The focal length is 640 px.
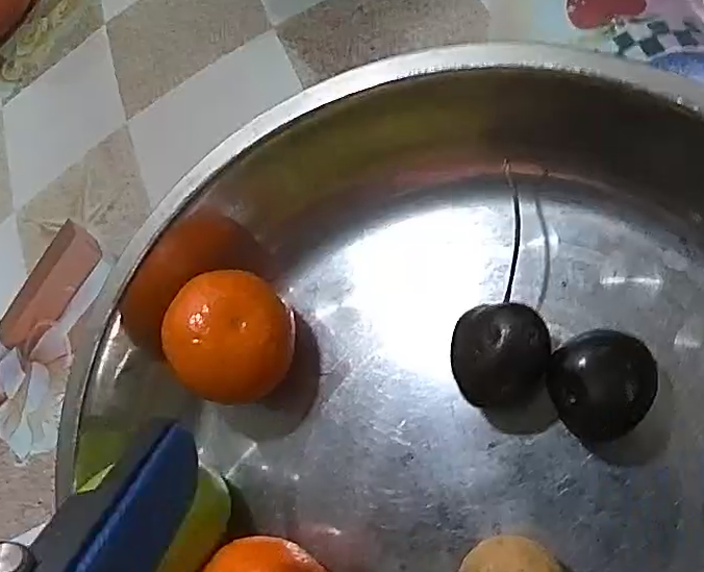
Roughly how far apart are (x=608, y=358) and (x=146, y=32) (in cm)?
21.5

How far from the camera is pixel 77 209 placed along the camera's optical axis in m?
0.228

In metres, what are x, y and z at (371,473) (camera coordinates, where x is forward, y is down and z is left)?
(0.171, 0.052, -0.004)

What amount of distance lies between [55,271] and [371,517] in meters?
0.147

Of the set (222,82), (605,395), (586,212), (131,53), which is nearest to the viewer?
(605,395)

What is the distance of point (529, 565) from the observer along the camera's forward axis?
132 mm

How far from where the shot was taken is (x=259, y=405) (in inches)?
7.32

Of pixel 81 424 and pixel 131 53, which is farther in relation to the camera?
pixel 131 53

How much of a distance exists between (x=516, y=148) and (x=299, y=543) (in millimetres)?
126

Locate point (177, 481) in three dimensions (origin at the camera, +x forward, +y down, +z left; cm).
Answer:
(10.6, 3.4, 3.1)

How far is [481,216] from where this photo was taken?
0.575 ft

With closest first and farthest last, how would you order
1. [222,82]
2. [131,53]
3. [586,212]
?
[586,212]
[222,82]
[131,53]

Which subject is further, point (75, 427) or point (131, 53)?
point (131, 53)

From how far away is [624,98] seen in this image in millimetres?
141

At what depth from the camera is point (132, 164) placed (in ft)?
0.733

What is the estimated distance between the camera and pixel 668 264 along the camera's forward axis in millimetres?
155

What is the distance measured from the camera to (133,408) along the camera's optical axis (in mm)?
178

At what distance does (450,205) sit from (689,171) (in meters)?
0.067

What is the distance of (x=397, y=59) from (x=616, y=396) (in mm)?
102

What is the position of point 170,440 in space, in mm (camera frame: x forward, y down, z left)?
(106, 27, 32)

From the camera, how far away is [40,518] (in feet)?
0.673

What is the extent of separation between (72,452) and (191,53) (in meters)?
0.149

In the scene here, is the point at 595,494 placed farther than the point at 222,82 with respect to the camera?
No
